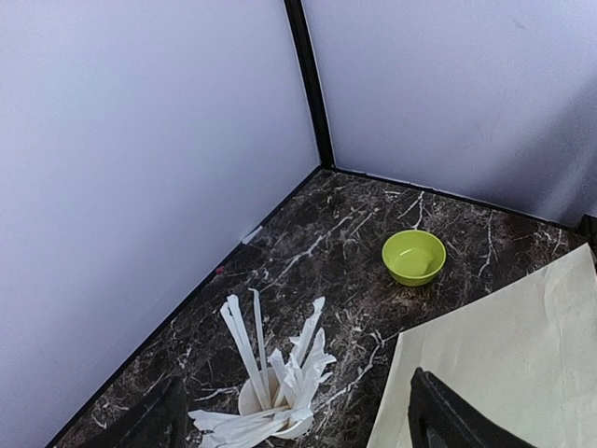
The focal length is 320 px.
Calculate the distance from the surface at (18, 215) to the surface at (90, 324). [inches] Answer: Roughly 9.4 inches in a straight line.
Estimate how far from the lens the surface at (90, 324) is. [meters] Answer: Around 0.487 meters.
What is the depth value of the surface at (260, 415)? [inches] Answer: I'd estimate 11.1 inches.
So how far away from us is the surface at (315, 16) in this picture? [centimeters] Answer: Roughly 66.0 centimeters.
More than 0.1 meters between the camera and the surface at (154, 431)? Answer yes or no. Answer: no
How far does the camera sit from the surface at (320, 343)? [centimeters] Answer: It's 27.3 centimeters away.
